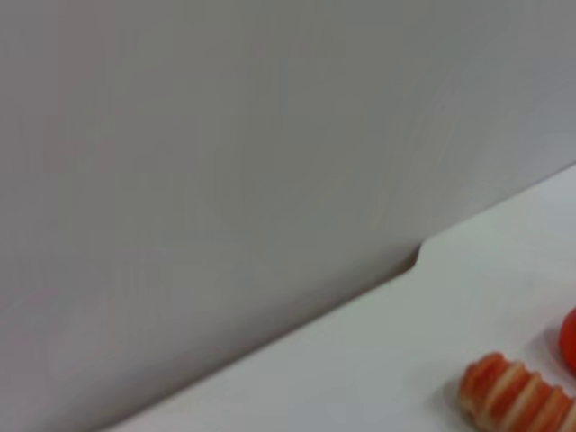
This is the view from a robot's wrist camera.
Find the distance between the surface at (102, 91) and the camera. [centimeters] Roughly 26.5 cm from the viewpoint.
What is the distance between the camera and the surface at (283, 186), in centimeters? About 38.2 cm.
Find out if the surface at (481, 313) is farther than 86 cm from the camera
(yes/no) No
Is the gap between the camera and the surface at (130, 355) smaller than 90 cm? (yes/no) Yes
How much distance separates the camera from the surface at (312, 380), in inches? Approximately 15.9 in.
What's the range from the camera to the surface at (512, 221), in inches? It's roughly 23.5 in from the lens.
